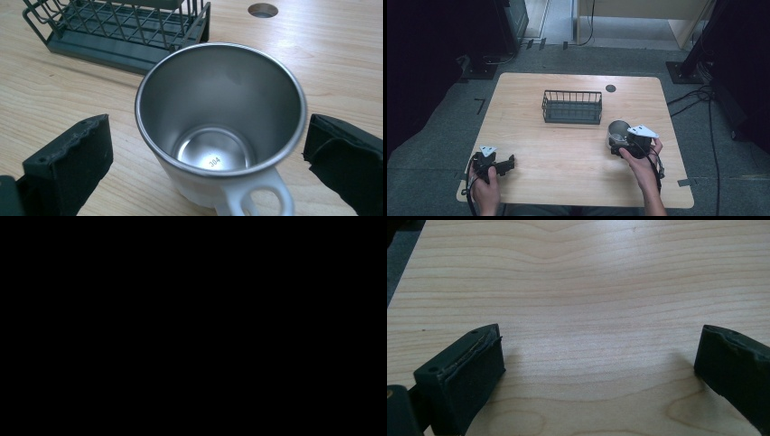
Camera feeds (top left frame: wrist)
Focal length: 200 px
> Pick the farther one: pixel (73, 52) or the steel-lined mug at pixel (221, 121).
Pixel (73, 52) is farther.
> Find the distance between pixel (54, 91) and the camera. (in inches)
The camera is 10 inches from pixel (54, 91).
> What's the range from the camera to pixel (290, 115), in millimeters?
About 90 millimeters.
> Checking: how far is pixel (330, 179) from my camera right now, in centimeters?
I'd say 7 centimeters.
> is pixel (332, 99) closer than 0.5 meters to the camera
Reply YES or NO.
YES
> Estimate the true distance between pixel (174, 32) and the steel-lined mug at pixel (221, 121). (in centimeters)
Estimated: 15 centimeters.
